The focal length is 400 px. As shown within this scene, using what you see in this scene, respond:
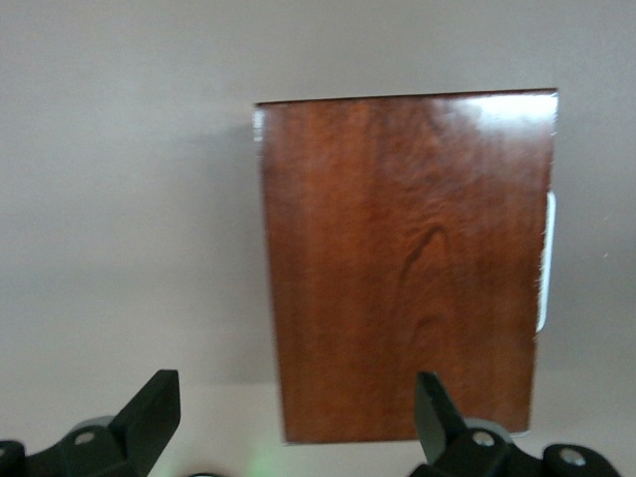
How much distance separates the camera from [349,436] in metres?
0.415

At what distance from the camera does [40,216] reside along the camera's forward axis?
58.8cm

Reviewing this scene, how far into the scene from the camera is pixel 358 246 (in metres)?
0.368

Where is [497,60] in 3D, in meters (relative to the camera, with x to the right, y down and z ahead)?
(0.239, -0.236, 0.526)

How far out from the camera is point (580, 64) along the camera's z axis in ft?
1.722

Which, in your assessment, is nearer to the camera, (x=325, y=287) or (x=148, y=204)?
(x=325, y=287)

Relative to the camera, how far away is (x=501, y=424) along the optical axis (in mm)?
406

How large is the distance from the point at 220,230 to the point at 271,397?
0.286m

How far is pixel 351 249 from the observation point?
0.369 metres

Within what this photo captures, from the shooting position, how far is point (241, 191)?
573 mm

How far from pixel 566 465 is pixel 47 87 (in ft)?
2.214

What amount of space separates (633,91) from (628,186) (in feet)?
0.420

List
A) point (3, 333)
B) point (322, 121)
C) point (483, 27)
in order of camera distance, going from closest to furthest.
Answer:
point (322, 121)
point (483, 27)
point (3, 333)

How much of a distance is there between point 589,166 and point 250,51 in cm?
49.3

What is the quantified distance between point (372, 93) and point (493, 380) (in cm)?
37.9

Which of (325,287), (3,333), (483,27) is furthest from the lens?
(3,333)

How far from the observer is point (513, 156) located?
346 millimetres

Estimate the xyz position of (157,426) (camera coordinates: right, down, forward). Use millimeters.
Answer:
(-53, 63, 133)

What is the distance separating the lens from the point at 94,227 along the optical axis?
59.0cm

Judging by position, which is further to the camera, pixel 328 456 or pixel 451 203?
pixel 328 456

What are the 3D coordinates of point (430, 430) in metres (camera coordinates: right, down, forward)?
(0.036, 0.061, 0.126)

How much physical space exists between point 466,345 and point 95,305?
0.541 m

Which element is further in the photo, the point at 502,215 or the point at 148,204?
the point at 148,204
